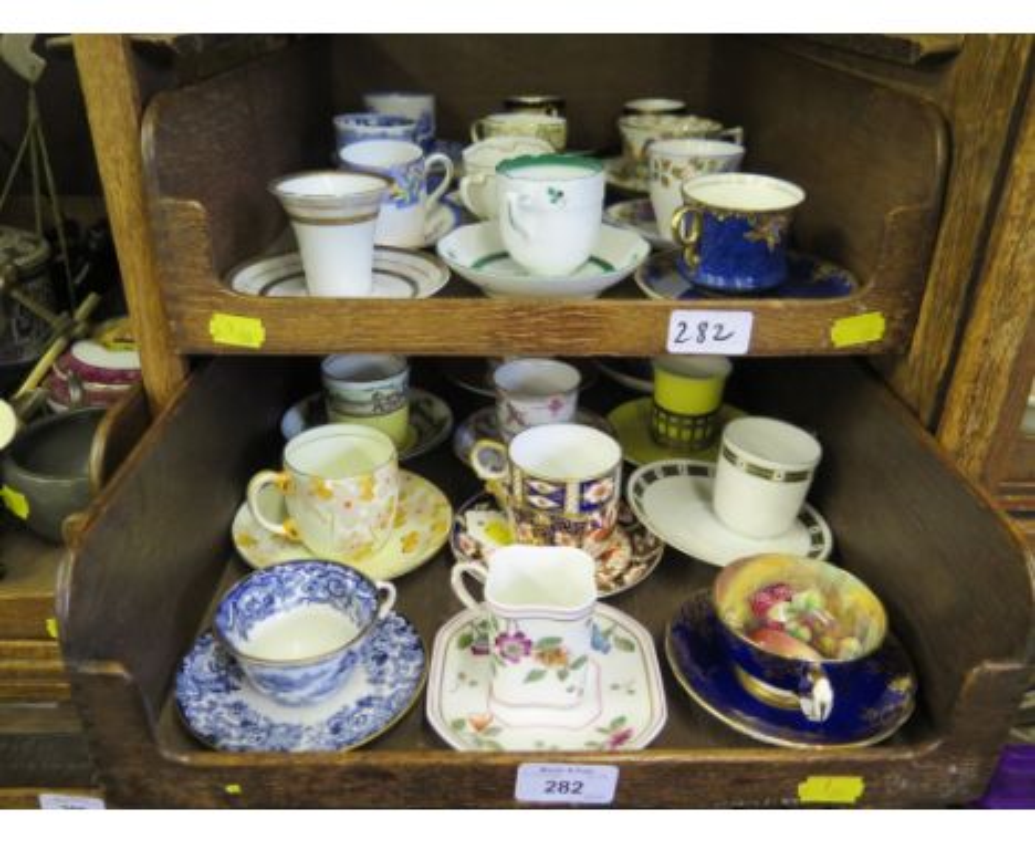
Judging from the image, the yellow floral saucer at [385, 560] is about 12.0 cm long.
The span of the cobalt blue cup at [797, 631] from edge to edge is 8.5 cm.
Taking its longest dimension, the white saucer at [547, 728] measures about 11.4 cm.
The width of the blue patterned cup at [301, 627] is 7.0 cm.
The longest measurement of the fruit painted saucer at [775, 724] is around 12.0 cm.
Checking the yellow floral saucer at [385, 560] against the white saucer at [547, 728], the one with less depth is the white saucer.
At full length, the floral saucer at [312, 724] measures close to 11.7 cm.
